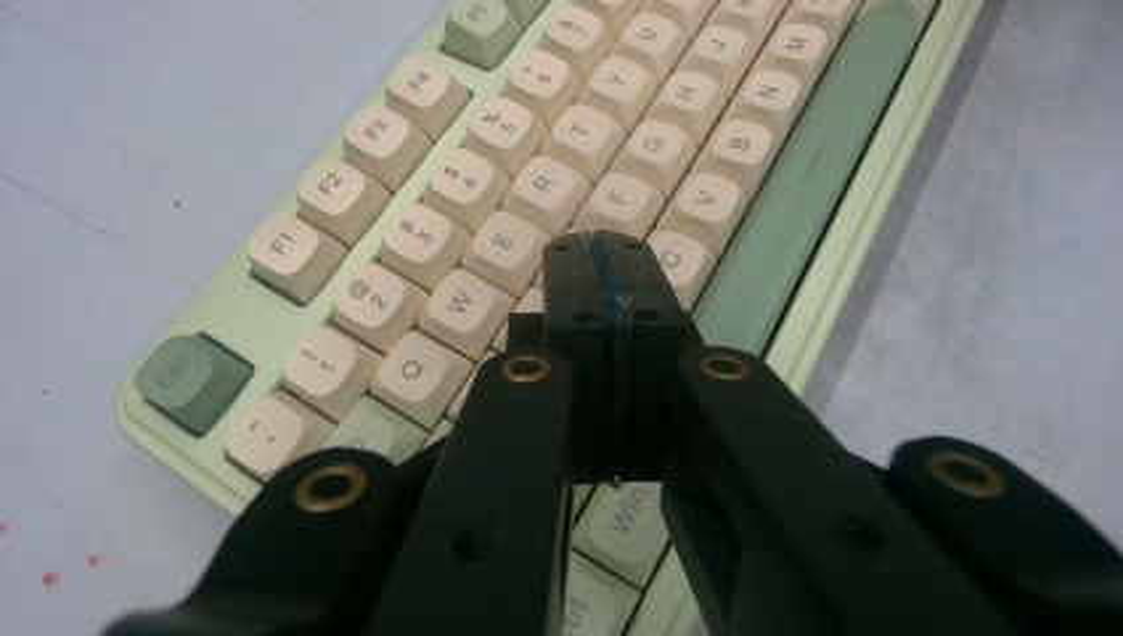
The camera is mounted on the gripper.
(1) Viewed in portrait after an anticlockwise quarter-turn, does the green space bar at <737, 311> lie toward the top or bottom?
Solution: top
(2) In a selfie-style mirrored version of this photo, is the green space bar at <737, 311> on the right side?
Solution: no
